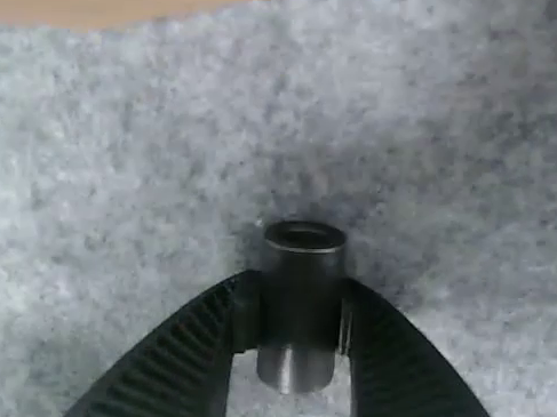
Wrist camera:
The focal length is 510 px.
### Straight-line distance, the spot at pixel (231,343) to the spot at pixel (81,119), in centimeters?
Approx. 6.1 cm.

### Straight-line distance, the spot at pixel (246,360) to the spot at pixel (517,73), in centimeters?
Approx. 9.2 cm.

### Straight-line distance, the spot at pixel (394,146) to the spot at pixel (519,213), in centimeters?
Approx. 3.1 cm.

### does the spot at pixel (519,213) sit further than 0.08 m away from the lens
Yes.

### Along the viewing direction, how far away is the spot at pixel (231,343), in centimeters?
Approx. 11.0 cm.

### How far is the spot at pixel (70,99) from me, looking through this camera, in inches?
Approx. 4.7 in.

